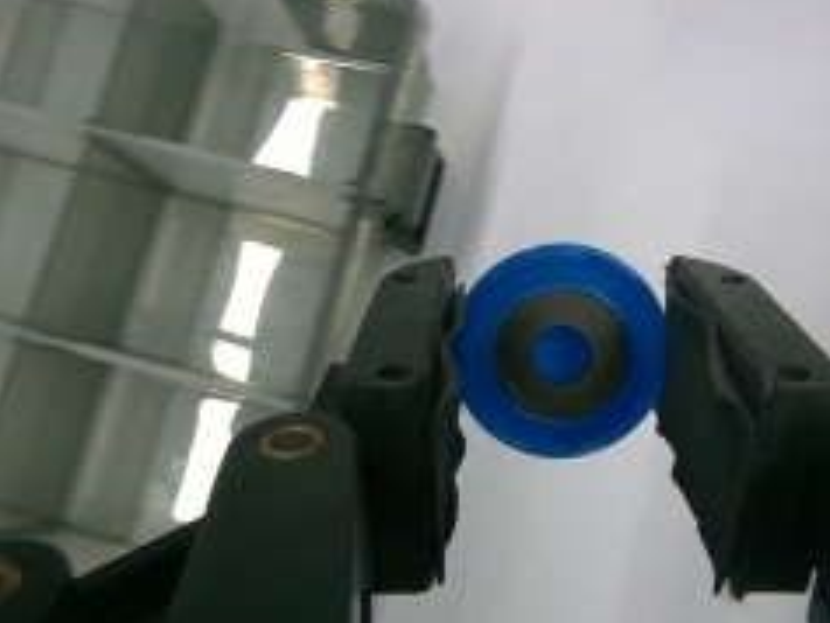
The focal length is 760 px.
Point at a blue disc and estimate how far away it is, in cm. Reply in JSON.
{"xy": [558, 348], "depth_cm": 9.6}
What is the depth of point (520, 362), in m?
0.096
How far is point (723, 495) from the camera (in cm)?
8.3
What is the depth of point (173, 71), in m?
0.198
